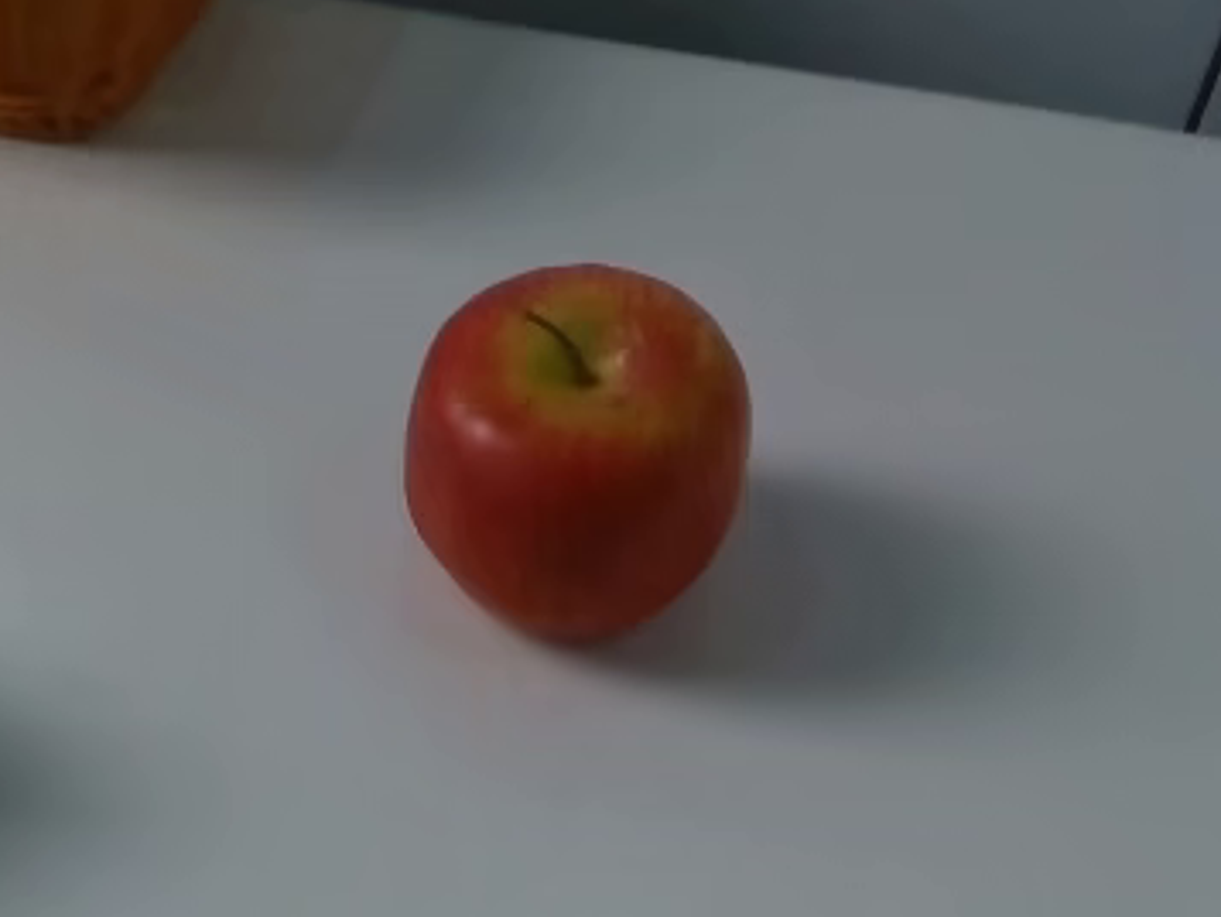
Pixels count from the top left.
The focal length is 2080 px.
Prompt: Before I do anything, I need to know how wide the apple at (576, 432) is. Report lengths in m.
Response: 0.075 m

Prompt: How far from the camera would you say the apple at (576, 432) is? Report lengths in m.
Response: 0.446 m

